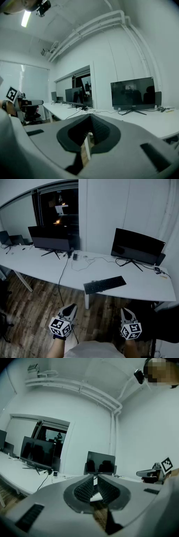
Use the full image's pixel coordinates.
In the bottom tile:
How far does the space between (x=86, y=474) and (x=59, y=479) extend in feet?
1.580

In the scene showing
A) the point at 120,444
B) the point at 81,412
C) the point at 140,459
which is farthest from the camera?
the point at 120,444

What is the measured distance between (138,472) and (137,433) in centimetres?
129.3

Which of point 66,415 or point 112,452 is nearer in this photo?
point 66,415

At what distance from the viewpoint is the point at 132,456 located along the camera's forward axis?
1008mm

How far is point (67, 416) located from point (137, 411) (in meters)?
1.869

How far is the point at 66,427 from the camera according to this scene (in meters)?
1.223

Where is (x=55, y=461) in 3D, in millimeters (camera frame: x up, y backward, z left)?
(-231, -806, 578)

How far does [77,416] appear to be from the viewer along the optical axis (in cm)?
116.8

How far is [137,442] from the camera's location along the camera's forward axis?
3.063 ft

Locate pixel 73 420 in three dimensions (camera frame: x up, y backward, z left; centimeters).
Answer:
(61.3, -110.8, 37.6)

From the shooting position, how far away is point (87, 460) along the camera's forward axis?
0.876 m

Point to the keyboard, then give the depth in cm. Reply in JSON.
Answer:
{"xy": [95, 488], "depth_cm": 49.5}

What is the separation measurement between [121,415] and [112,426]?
2.320 ft

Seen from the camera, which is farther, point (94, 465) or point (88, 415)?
point (88, 415)

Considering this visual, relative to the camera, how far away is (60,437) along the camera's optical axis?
1.192 m

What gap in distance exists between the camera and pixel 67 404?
3.713ft

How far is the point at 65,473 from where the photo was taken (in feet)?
2.976
